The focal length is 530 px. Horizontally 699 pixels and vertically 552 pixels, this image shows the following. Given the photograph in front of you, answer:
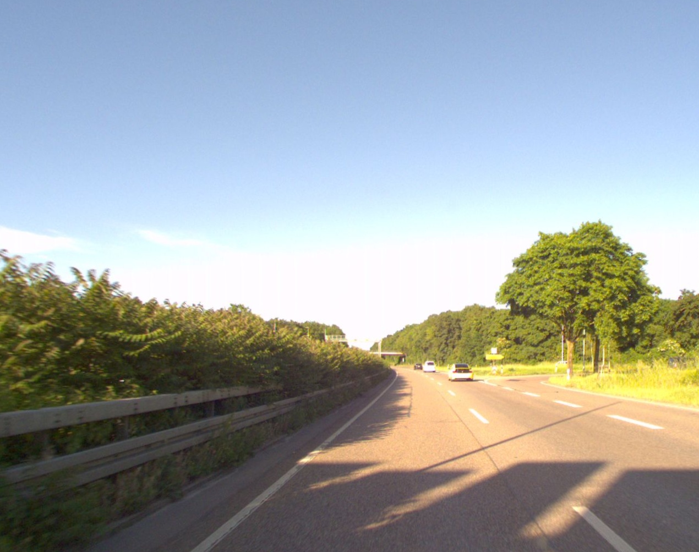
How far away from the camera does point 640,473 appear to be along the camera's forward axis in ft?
21.5

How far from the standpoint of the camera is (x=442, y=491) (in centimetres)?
614

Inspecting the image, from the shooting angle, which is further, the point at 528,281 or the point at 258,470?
the point at 528,281

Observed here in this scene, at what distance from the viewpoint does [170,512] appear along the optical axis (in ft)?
19.0

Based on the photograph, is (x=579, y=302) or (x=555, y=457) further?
(x=579, y=302)

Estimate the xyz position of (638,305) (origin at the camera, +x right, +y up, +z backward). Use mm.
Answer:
(23174, -2163, -40080)

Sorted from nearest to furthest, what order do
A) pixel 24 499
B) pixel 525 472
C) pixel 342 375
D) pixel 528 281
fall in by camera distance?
pixel 24 499 < pixel 525 472 < pixel 342 375 < pixel 528 281

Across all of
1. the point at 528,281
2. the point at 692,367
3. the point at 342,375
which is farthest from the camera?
the point at 528,281

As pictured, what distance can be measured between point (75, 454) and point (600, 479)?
6.02m

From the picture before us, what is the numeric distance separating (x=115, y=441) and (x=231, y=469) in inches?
83.2

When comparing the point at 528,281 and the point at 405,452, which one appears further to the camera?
the point at 528,281

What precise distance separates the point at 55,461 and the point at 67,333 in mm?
1744

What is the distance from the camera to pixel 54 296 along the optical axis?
714 centimetres

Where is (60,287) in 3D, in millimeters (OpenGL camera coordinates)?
(-3482, -199, -7190)

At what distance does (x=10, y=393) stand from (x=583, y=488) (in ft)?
20.5

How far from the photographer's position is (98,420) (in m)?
5.79

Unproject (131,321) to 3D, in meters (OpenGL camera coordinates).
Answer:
(-2.77, -0.62, -7.41)

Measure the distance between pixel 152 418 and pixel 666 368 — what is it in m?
28.0

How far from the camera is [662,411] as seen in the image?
580 inches

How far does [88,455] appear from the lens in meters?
5.28

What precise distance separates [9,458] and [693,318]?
238 ft

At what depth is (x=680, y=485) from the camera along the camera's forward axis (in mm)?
5789

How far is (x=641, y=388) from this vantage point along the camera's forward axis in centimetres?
2482
